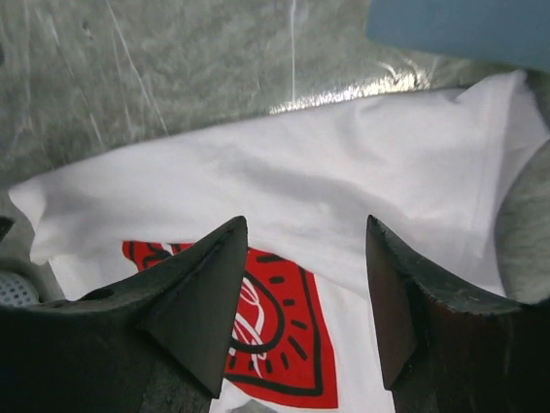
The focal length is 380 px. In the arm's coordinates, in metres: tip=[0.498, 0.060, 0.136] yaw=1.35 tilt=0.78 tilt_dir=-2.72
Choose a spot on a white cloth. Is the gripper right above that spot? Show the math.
White cloth: at (429, 162)
Going straight down, the gripper lands at: (401, 165)
Gap right in the picture: about 0.018 m
Gap up in the picture: about 0.004 m
Picture right, in the arm's axes = (cos(yaw), sin(yaw)) = (cos(1.35), sin(1.35)) = (0.219, 0.976)
Picture up, in the arm's axes = (-sin(yaw), cos(yaw)) = (-0.976, 0.219)
Move = gap right * picture right + gap up * picture up = 0.018 * (0.219, 0.976) + 0.004 * (-0.976, 0.219) = (0.000, 0.018) m
New position = tip + move = (0.498, 0.060) + (0.000, 0.018) = (0.498, 0.078) m
Length of the move = sqrt(0.000^2 + 0.018^2) = 0.018 m
Lined up (within 0.02 m)? 0.018 < 0.02, so yes
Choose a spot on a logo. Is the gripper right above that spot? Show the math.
Logo: at (282, 355)
Going straight down, the gripper lands at: (401, 165)
Gap right in the picture: about -0.094 m
Gap up in the picture: about -0.180 m
Picture right, in the arm's axes = (cos(yaw), sin(yaw)) = (cos(1.35), sin(1.35)) = (0.219, 0.976)
Picture up, in the arm's axes = (-sin(yaw), cos(yaw)) = (-0.976, 0.219)
Move = gap right * picture right + gap up * picture up = -0.094 * (0.219, 0.976) + (-0.180) * (-0.976, 0.219) = (0.155, -0.131) m
New position = tip + move = (0.498, 0.060) + (0.155, -0.131) = (0.653, -0.071) m
Length of the move = sqrt(0.155^2 + (-0.131)^2) = 0.203 m
Lined up (within 0.02 m)? 0.203 >= 0.02, so no
